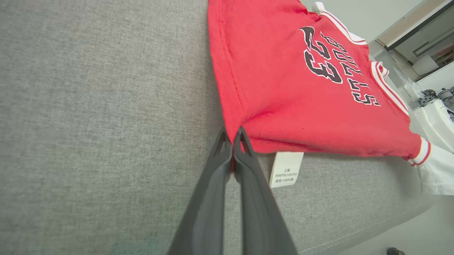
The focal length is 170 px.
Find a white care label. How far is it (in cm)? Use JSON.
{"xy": [285, 169], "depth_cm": 14.5}
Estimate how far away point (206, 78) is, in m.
0.14
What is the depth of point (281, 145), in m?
0.14
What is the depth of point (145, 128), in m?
0.11
